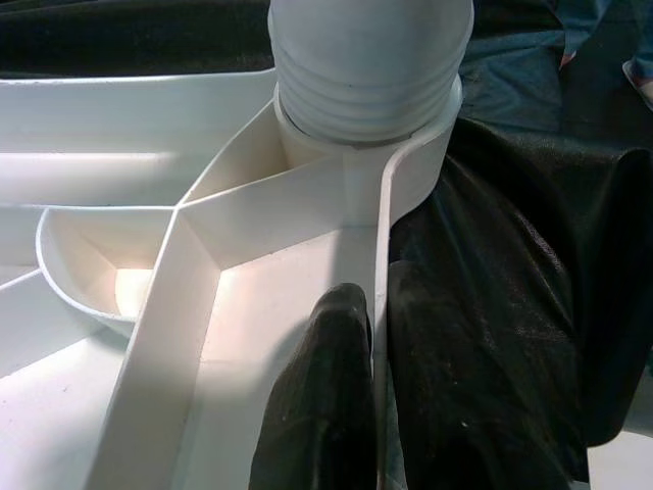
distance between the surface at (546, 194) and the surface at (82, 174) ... 209 mm
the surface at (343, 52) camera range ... 94 mm
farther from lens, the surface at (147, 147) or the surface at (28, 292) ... the surface at (147, 147)
